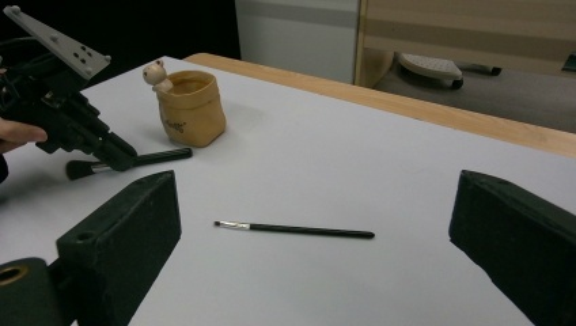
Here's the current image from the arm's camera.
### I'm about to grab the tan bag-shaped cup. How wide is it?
0.077 m.

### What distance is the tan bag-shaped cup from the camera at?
0.358 m.

